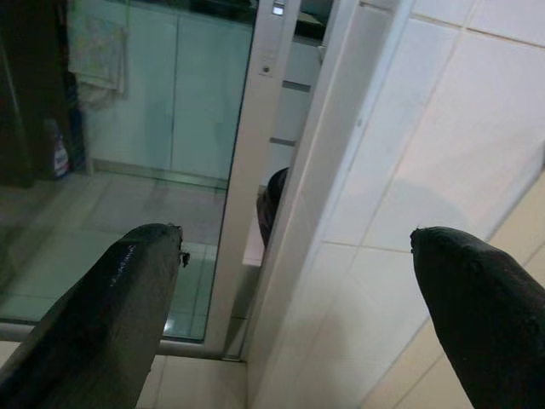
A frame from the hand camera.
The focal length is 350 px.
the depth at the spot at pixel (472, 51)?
about 334 millimetres
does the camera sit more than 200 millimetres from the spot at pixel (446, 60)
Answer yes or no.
yes
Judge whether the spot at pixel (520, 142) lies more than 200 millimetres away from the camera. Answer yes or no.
yes
